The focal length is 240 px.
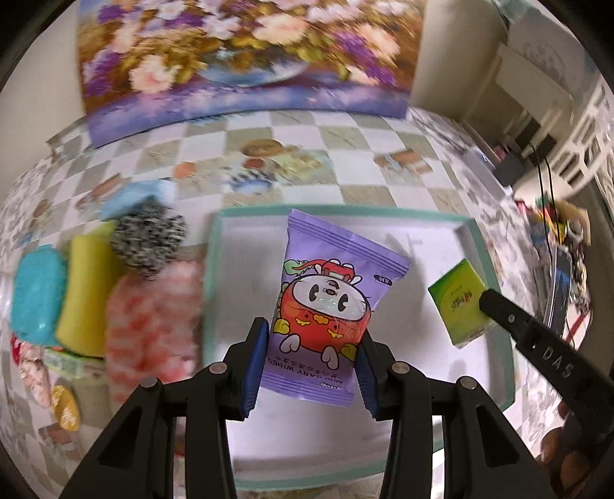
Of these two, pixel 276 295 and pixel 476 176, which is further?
pixel 476 176

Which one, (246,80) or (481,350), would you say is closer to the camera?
(481,350)

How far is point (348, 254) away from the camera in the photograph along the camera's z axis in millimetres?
106

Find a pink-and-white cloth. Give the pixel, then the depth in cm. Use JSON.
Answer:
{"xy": [153, 314], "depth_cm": 15.6}

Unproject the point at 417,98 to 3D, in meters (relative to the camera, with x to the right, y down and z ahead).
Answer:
(0.252, -0.374, 0.392)

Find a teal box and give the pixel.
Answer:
[36,288]

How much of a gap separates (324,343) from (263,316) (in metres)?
0.10

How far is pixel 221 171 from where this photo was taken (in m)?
0.25

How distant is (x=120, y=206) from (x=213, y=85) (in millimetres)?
253

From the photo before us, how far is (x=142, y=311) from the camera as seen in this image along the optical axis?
0.15 metres

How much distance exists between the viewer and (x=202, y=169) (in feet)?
0.82

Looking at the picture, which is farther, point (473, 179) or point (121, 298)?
point (473, 179)

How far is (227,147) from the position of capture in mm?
269

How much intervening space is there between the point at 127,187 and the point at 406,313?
0.28 meters

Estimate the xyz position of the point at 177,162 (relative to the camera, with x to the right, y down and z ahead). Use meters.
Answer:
(-0.166, -0.132, 0.252)

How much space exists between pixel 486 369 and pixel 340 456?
184 mm

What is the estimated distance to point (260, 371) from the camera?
91mm

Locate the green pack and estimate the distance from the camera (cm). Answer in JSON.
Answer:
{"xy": [458, 301], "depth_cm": 15.8}

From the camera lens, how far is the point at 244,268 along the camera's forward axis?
20.4 cm

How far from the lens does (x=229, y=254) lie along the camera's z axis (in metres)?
0.21

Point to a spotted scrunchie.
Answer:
(147,238)

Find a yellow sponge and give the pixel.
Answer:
(86,288)
